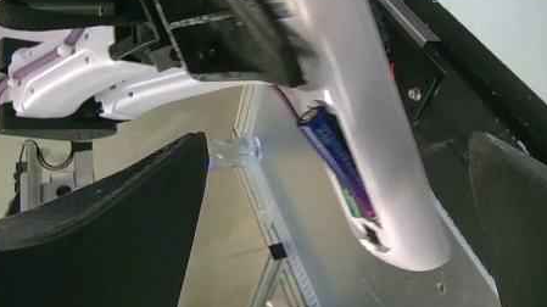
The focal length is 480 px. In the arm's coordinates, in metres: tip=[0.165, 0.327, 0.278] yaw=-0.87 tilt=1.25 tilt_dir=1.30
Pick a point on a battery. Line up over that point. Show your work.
Battery: pixel (318, 123)
Spot straight below the gripper: (337, 137)
Gap right in the image ≈ -0.003 m
Gap up in the image ≈ 0.005 m
Image right, in the arm's axes = (cos(yaw), sin(yaw)) = (cos(-0.87), sin(-0.87)) = (0.645, -0.764)
Image up, in the arm's axes = (-sin(yaw), cos(yaw)) = (0.764, 0.645)
Move = gap right × image right + gap up × image up = -0.003 × (0.645, -0.764) + 0.005 × (0.764, 0.645) = (0.002, 0.006) m
Target = tip + move = (0.165, 0.327) + (0.002, 0.006) = (0.167, 0.333) m
Length of the move = √(0.002² + 0.006²) = 0.006 m
Lined up before the move (within 0.02 m)? 0.006 < 0.02, so yes
